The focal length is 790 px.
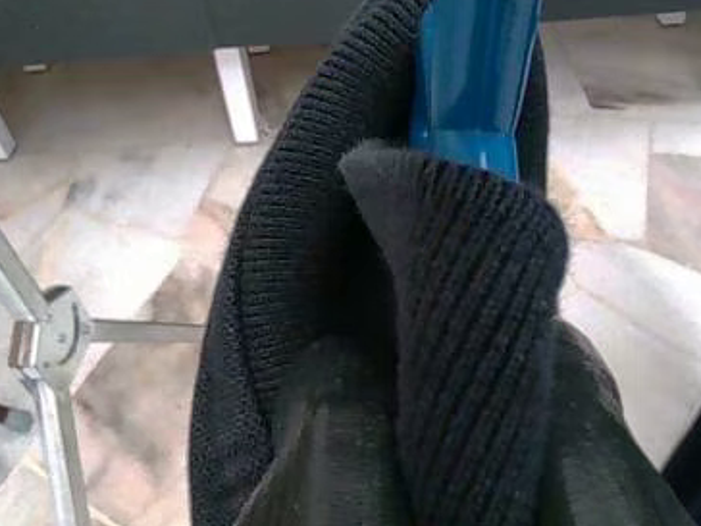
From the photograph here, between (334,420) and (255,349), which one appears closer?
(334,420)

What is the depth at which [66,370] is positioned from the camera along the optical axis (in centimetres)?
60.3

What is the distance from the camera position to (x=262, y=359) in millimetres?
99

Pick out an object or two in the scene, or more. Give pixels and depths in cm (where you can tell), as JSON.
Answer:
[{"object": "ribbed black knit", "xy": [455, 440], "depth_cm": 5.7}, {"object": "shiny blue plastic hanger", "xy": [486, 12]}]

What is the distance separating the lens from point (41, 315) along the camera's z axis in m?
0.571

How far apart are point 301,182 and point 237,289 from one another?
0.053ft

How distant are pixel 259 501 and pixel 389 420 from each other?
13 mm

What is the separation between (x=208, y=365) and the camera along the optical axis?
0.346ft

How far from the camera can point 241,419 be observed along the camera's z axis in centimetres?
10.0

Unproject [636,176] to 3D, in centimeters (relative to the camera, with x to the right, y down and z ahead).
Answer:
(38.8, -11.6, 105.3)

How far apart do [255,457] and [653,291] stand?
0.908m

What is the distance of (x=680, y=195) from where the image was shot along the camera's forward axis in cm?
102.2

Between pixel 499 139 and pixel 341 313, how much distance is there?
0.032 meters

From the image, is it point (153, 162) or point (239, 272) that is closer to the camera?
point (239, 272)

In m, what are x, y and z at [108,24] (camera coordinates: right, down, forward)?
(-0.281, -0.276, 0.941)

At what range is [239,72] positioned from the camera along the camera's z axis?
1.077 meters

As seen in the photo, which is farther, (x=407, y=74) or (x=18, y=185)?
(x=18, y=185)

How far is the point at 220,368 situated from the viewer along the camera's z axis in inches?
4.05
